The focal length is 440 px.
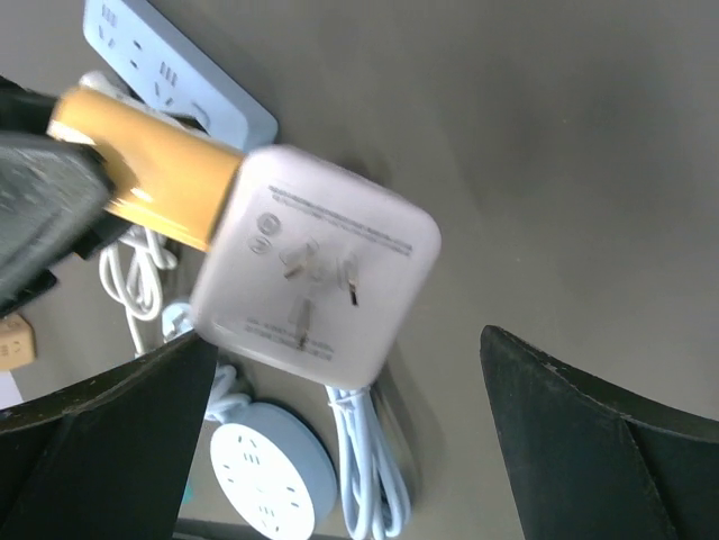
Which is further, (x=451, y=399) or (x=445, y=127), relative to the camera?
(x=451, y=399)

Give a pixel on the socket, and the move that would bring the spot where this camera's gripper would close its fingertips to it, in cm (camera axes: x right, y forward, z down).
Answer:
[315,264], offset (-0.7, -4.0, -2.2)

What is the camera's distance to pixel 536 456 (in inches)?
4.10

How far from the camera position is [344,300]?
0.368 ft

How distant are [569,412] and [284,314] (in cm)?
6.9

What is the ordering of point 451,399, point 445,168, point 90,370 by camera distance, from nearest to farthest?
point 445,168
point 451,399
point 90,370

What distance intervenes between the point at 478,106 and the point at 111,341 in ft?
1.452

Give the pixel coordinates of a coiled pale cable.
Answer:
[365,473]

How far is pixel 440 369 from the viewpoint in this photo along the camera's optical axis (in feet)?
0.785

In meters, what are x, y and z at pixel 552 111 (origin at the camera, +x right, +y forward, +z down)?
(0.079, 0.178, -0.066)

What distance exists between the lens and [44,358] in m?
0.606

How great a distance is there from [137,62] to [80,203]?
22.5 centimetres

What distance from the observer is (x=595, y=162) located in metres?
0.174

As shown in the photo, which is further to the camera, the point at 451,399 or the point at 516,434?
the point at 451,399

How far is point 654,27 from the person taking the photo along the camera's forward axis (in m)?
0.153

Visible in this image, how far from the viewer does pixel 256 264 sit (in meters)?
0.110

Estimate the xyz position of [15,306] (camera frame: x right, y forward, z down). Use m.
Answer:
(-0.120, 0.152, 0.011)

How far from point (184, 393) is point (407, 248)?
0.071 metres

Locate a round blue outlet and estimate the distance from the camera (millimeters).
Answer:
[270, 473], 304 millimeters

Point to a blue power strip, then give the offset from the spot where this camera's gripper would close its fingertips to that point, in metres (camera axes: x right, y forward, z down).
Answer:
(180, 68), offset (-0.102, 0.108, -0.141)

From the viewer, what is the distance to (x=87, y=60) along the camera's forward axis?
0.359 m
